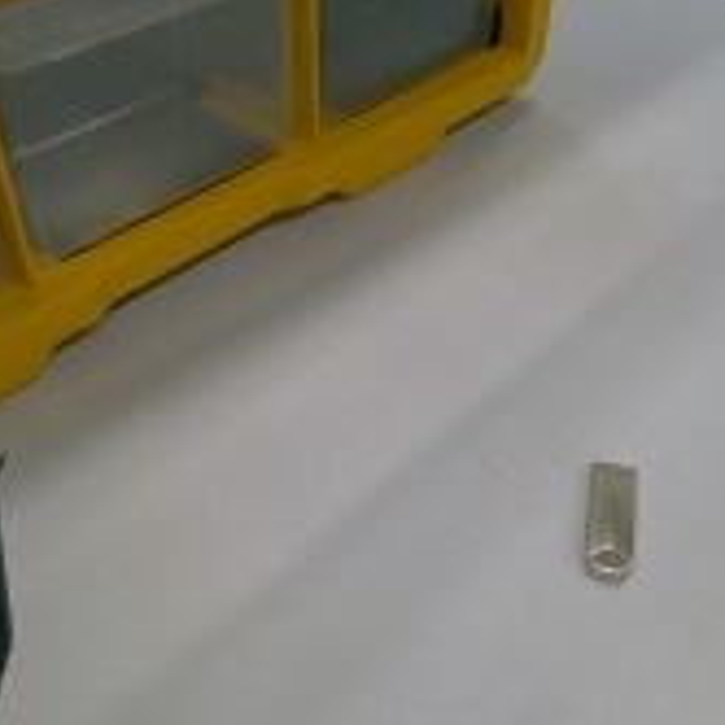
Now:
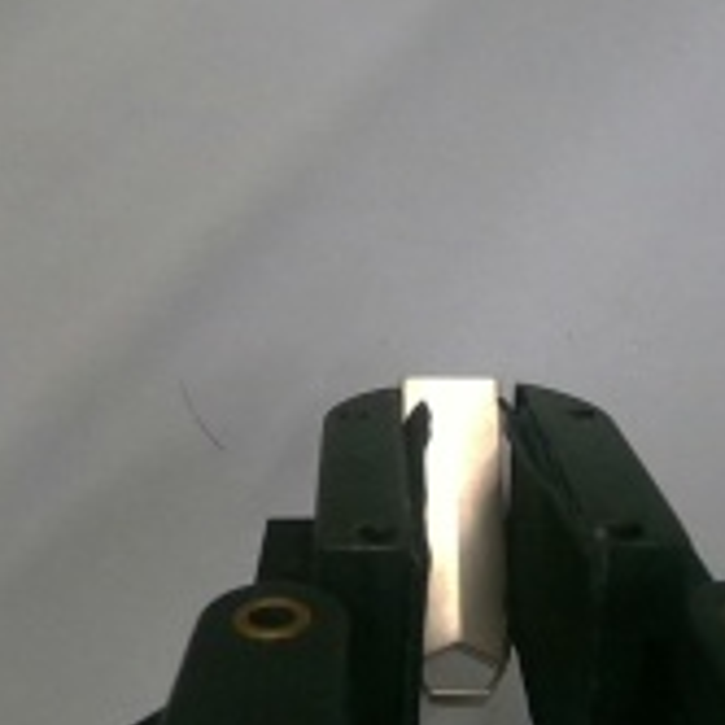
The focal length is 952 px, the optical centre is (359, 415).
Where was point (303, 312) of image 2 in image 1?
[533, 427]
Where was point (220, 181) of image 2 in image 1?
[487, 372]
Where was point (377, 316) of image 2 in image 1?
[570, 431]
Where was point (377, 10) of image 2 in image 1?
[560, 307]
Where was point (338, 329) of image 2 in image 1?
[551, 435]
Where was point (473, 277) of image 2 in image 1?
[617, 418]
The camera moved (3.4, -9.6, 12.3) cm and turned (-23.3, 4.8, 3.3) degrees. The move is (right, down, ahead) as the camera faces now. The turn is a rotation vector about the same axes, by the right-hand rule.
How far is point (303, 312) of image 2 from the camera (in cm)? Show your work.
Same point in image 1: (533, 427)
Lens distortion: small
Without the rotation = (533, 427) rotated by (23.3, -4.8, -3.3) degrees = (450, 13)
Disparity in y = 13 - 312 = -299 px
Pixels from centre = 13 - 415 = -402 px
Depth = (focal length * move down - pixels from centre * move ahead) / disparity = (952 * (-9.6) - (-402) * 12.3) / (-299) = (-9139.2 - (-4944.6)) / (-299) = -4194.6 / (-299) = 14.0 cm
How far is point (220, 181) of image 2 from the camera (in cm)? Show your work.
Same point in image 1: (487, 372)
Lens distortion: small
Without the rotation = (487, 372) rotated by (23.3, -4.8, -3.3) degrees = (400, -51)
Disparity in y = -51 - 181 = -232 px
Pixels from centre = -51 - 415 = -466 px
Depth = (focal length * move down - pixels from centre * move ahead) / disparity = (952 * (-9.6) - (-466) * 12.3) / (-232) = (-9139.2 - (-5731.8)) / (-232) = -3407.4 / (-232) = 14.7 cm
